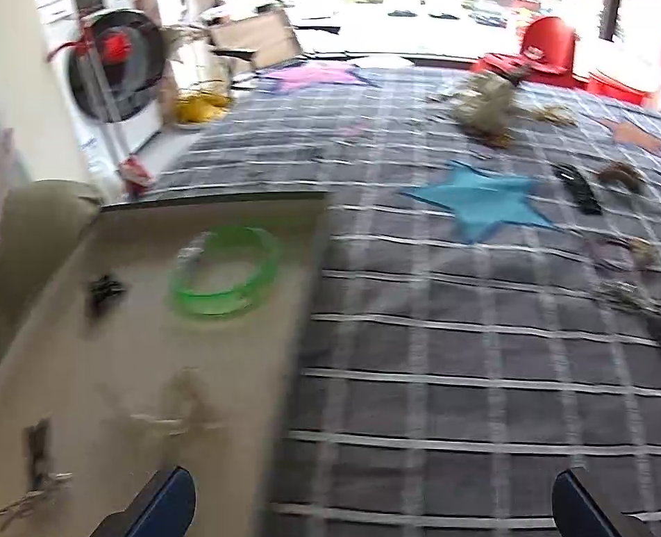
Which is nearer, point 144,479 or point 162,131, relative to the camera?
point 144,479

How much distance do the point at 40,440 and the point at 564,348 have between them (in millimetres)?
329

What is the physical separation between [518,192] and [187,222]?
11.00 inches

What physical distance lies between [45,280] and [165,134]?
5.619 feet

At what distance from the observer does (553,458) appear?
0.178 metres

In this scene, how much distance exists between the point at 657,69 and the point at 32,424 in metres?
2.393

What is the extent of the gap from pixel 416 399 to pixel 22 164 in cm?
100.7

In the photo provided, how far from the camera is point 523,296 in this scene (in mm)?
260

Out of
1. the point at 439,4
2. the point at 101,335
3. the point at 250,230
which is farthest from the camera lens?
the point at 439,4

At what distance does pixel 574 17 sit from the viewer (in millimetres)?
1694

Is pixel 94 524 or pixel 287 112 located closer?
pixel 94 524

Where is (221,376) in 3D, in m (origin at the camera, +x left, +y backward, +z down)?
(0.062, -0.232, 0.059)

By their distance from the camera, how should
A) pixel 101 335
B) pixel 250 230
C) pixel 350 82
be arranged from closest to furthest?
1. pixel 101 335
2. pixel 250 230
3. pixel 350 82

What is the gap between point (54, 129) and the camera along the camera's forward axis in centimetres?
97.9

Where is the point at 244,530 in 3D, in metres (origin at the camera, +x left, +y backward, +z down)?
(0.042, -0.168, 0.118)

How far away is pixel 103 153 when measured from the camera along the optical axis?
1.393 metres

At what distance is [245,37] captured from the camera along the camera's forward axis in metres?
1.575

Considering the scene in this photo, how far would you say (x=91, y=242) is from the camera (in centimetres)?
32.5

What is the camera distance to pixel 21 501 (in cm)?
17.0

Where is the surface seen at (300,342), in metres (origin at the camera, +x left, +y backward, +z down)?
(0.017, -0.239, 0.041)

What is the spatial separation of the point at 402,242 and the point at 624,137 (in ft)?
1.333

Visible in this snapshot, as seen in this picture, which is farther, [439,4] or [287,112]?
[439,4]

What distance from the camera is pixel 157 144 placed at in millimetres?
1897
